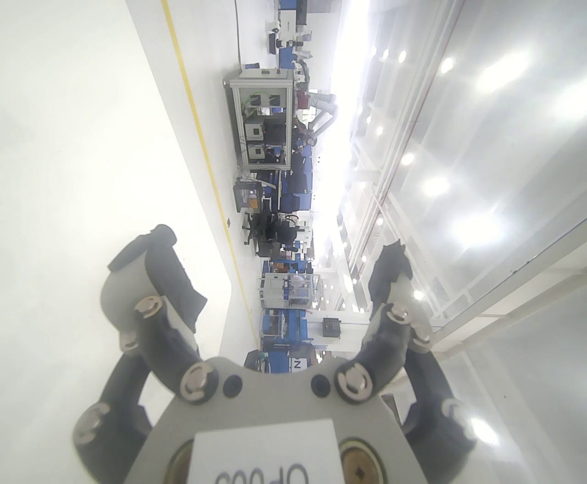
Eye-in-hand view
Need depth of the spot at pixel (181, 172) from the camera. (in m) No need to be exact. 0.50 m
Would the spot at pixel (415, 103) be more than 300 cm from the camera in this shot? yes
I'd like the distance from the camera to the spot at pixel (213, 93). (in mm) 2387 mm
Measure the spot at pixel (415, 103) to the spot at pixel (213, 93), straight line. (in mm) 4029 mm
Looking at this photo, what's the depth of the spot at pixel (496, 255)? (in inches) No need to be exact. 124 in
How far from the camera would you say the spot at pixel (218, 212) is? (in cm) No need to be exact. 262 cm
